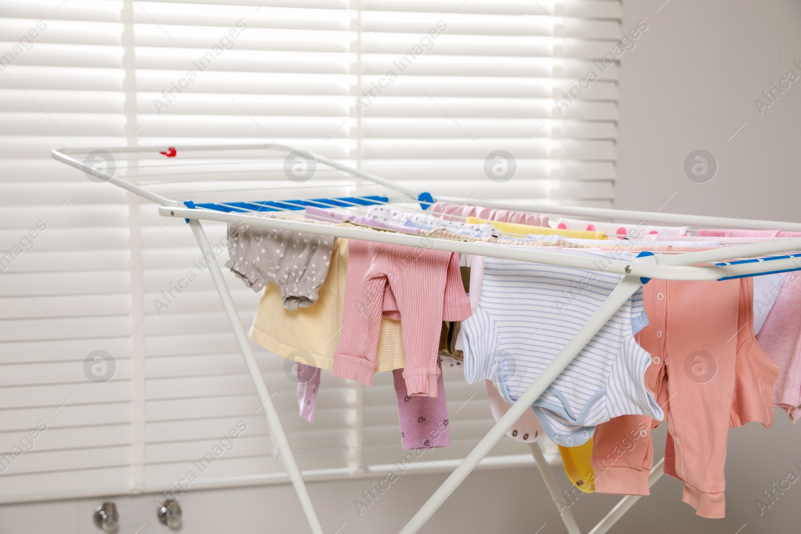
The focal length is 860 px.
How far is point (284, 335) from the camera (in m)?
1.415
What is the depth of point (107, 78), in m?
1.780
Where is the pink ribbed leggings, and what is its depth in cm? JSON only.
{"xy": [413, 304], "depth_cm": 124.7}
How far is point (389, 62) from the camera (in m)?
1.868
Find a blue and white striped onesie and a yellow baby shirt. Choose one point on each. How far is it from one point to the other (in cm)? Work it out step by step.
Blue and white striped onesie: pixel (544, 330), depth ≈ 118.9 cm
Yellow baby shirt: pixel (319, 323), depth ≈ 137.0 cm
Difference in the image plane ≈ 33.1 cm
Depth difference = 137.0 − 118.9 = 18.1 cm
Total distance = √(difference in the image plane² + depth difference²) = √(33.1² + 18.1²) = 37.7 cm
